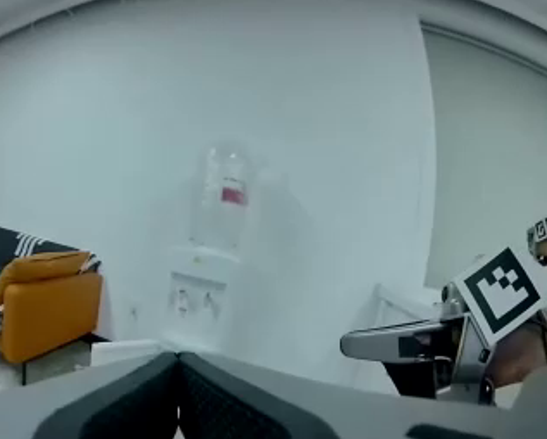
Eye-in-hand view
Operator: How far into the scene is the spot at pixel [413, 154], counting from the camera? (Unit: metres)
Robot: 1.438 metres
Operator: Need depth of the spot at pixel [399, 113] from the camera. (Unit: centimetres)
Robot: 145.4 centimetres
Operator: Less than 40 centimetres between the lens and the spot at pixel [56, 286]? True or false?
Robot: false
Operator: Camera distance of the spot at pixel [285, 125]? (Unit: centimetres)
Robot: 144.5 centimetres
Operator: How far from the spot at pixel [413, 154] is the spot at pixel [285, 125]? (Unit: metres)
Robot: 0.710 metres
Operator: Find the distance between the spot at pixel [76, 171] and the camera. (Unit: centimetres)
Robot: 142.5 centimetres
